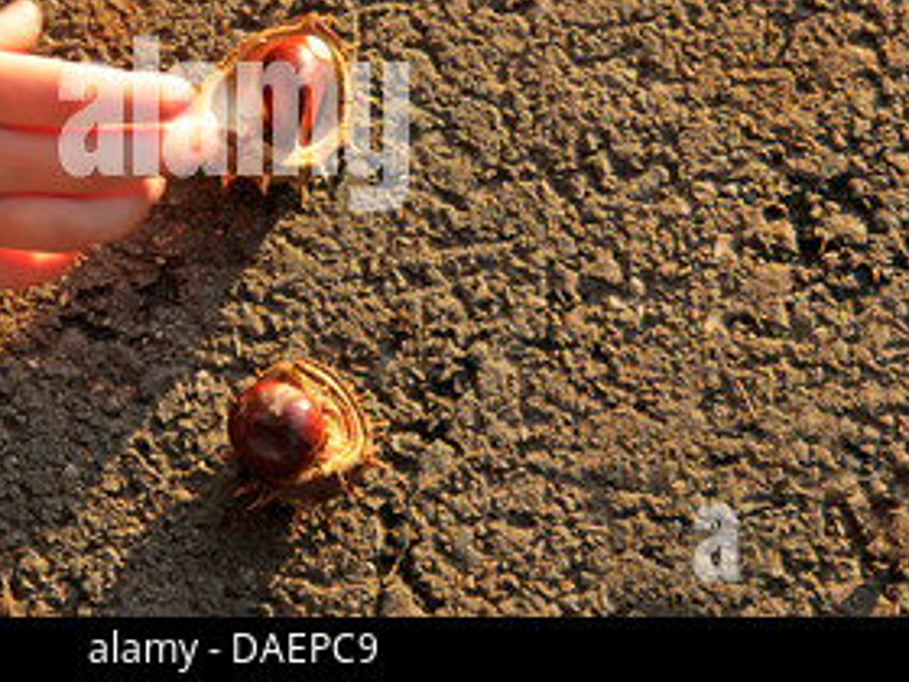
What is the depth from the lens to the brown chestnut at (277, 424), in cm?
97.7
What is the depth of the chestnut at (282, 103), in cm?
100.3
